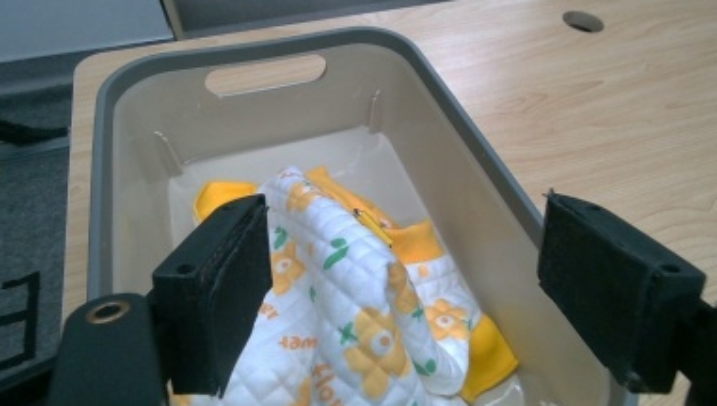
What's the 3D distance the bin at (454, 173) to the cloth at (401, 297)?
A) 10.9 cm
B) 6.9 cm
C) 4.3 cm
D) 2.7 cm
A) 10.9 cm
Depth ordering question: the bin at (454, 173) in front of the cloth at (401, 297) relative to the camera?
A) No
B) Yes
A) No
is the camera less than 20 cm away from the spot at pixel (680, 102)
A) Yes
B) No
B) No
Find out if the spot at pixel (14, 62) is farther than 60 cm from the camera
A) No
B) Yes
B) Yes
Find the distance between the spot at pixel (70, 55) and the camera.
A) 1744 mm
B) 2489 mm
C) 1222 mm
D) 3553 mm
C) 1222 mm
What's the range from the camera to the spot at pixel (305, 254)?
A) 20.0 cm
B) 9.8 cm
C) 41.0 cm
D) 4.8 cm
A) 20.0 cm
